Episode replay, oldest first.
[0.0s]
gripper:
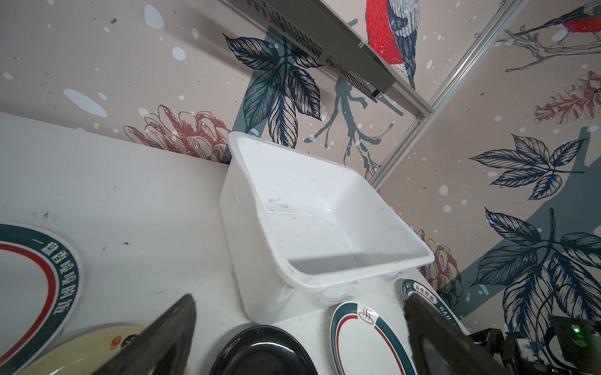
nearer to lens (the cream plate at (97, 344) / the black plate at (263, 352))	the cream plate
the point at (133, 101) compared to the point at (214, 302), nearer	the point at (214, 302)
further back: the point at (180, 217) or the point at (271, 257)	the point at (180, 217)
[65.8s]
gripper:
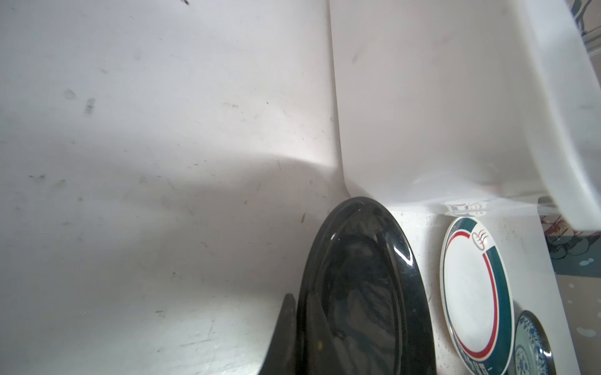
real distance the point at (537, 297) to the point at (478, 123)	543 millimeters
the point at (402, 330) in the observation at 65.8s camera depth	150 millimeters
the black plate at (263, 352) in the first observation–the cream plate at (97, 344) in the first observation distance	179 millimeters
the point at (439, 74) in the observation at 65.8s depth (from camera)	114 millimeters
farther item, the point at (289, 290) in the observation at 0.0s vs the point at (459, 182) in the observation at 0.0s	the point at (459, 182) in the observation at 0.0s
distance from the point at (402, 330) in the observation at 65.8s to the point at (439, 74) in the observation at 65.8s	157 millimeters
